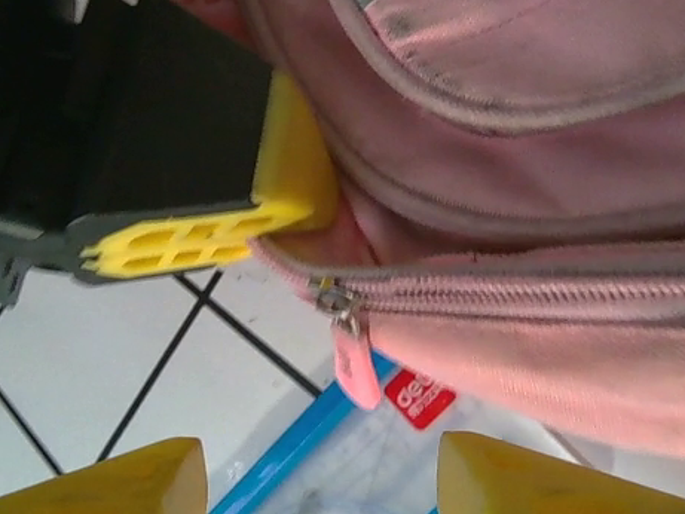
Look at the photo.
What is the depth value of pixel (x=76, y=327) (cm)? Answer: 25.7 cm.
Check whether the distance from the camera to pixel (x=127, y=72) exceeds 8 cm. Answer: Yes.
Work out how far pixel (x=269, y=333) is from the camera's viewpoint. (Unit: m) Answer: 0.218 m.
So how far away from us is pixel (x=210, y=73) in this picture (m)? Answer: 0.128 m.
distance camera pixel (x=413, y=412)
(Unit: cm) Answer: 18.9 cm.
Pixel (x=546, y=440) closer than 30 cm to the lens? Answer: Yes.
